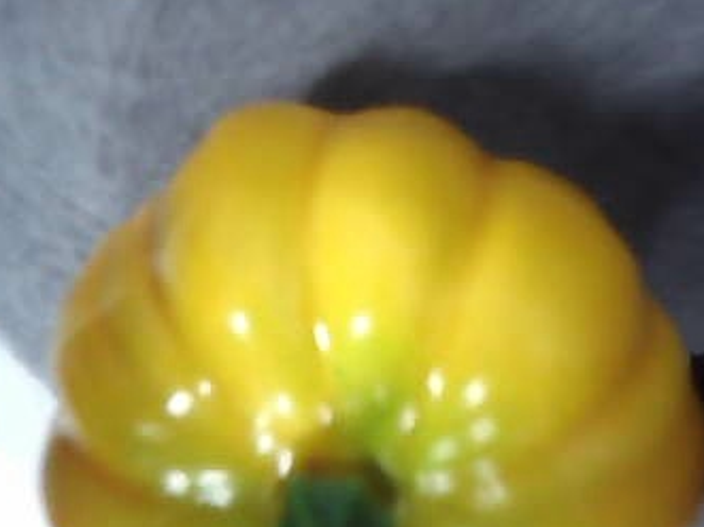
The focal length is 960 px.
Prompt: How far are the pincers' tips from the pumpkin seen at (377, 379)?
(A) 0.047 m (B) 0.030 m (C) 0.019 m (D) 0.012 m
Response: B

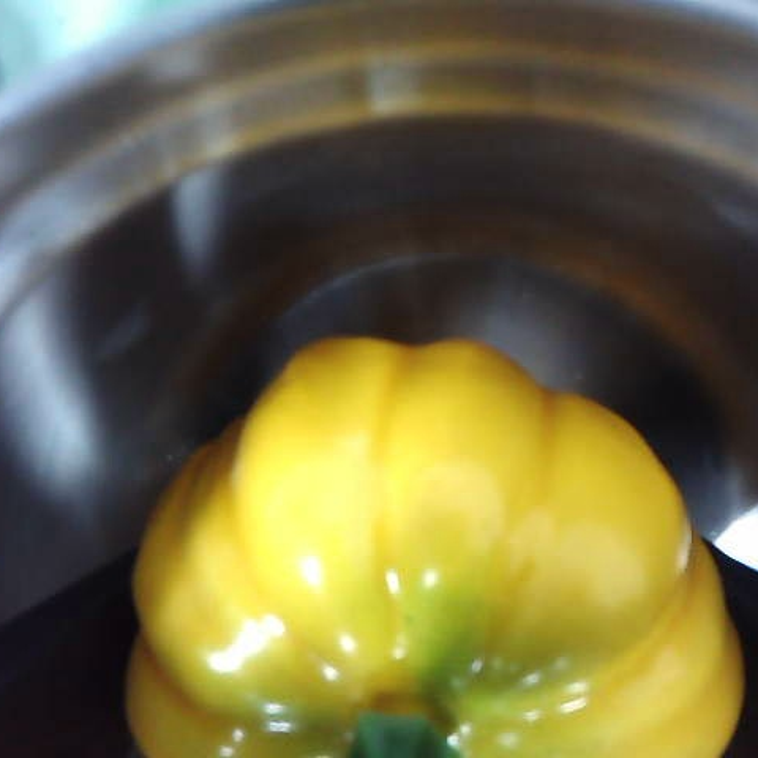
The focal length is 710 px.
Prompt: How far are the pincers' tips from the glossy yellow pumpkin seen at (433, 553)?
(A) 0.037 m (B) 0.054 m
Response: B

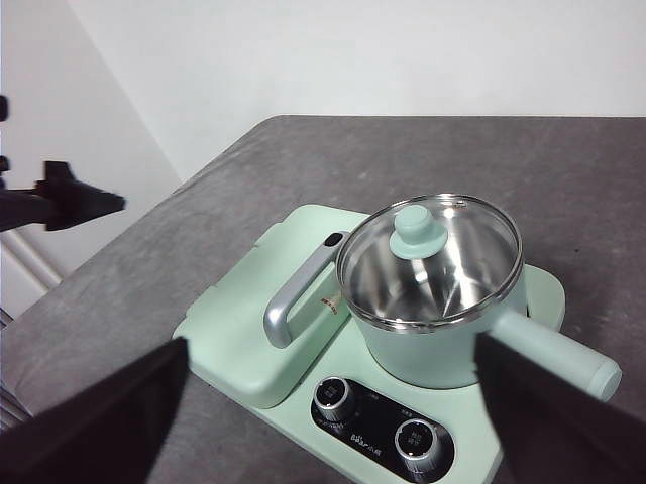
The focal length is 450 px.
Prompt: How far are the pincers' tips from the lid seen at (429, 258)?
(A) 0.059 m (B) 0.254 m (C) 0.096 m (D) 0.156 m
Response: B

